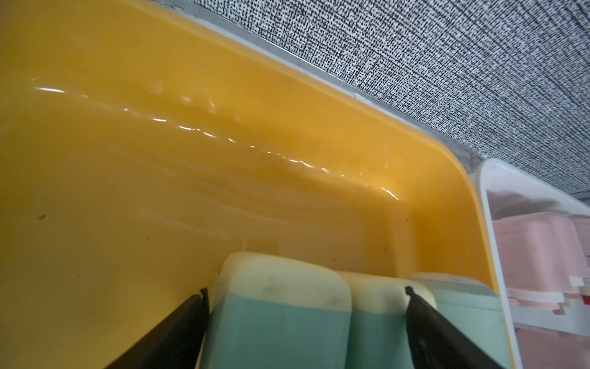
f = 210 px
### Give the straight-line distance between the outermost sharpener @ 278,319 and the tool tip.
0.023 metres

